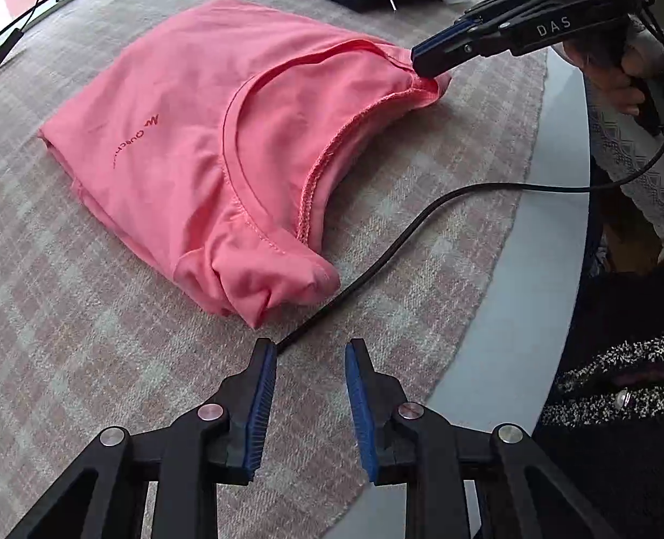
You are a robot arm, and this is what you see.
Question: In this photo, does the point at (159, 340) lie less than 100 millimetres from the point the shot was taken from? True or false?
Answer: False.

Question: Kindly provide the distance between the point at (424, 378) and the point at (271, 450). Use a full sentence.
Answer: The point at (424, 378) and the point at (271, 450) are 83 millimetres apart.

Question: Estimate the distance from the camera to the point at (270, 76). Use a full sentence.
Answer: Looking through the camera, the point at (270, 76) is about 178 millimetres away.

Question: Work out how much farther the point at (271, 450) lies from the camera than the point at (376, 411) does. Use a full sentence.
Answer: The front-to-back separation from the point at (376, 411) back to the point at (271, 450) is 53 millimetres.

Question: What is the distance between the camera and the point at (456, 212)? Use a full sentence.
Answer: From the lens, the point at (456, 212) is about 200 millimetres away.

